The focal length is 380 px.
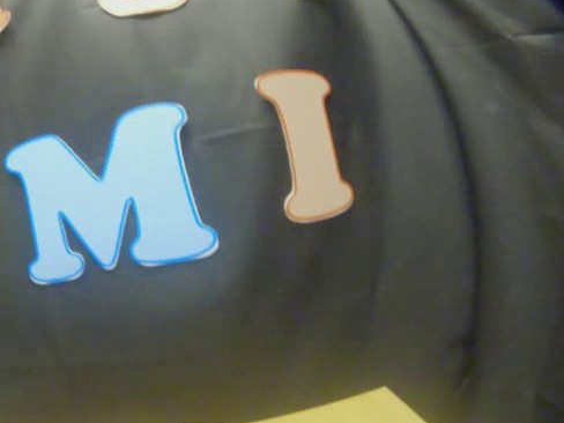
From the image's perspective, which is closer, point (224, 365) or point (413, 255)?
point (224, 365)

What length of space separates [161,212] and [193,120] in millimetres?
171

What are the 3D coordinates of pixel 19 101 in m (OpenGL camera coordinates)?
(-0.398, 0.239, -0.509)

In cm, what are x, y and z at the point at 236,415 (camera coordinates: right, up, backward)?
(-5.2, -39.3, -57.8)

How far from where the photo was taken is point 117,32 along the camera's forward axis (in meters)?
0.559

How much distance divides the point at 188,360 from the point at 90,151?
1.342 feet

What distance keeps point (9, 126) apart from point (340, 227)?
0.569 m

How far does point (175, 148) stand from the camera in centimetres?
55.7

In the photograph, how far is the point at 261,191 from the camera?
1.934ft

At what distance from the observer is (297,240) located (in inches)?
23.86

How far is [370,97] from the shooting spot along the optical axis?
0.665 m

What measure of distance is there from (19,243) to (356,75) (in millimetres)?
678

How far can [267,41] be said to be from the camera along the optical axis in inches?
24.46

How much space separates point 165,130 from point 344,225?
1.072ft

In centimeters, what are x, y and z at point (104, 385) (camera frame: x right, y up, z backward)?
(-27.9, -32.8, -51.9)

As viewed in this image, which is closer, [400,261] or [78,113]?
[78,113]

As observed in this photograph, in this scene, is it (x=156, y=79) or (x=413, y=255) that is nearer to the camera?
(x=156, y=79)

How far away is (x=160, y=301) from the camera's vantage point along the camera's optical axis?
54.8 cm

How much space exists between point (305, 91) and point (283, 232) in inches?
10.59

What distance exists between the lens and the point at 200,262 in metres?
0.562

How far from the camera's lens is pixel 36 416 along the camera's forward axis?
0.481 metres
